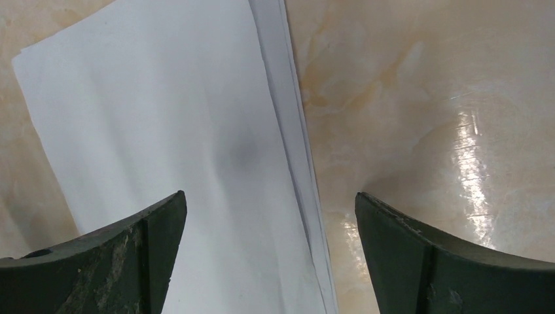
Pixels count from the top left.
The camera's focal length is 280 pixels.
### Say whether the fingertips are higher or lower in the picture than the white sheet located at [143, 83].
Lower

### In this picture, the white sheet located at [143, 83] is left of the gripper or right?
Left

